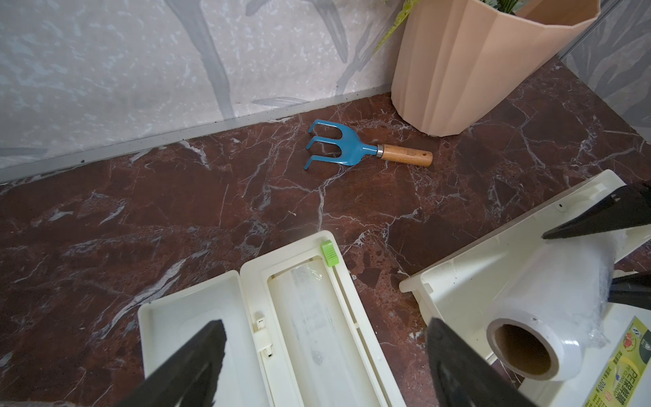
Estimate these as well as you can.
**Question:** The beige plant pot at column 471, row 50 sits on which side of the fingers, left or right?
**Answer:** right

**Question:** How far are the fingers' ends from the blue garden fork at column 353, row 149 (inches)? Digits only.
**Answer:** 11.0

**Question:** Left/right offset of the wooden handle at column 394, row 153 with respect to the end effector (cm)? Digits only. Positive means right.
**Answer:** +10.6

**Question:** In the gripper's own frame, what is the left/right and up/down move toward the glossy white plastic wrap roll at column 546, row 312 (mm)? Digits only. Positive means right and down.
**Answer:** [+143, +38]

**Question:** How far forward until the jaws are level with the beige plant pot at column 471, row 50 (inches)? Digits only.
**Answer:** 9.4

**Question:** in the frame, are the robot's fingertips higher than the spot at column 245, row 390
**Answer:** yes

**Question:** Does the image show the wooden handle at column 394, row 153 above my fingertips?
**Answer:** yes

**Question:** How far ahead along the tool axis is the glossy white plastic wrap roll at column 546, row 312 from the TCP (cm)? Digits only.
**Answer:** 3.8

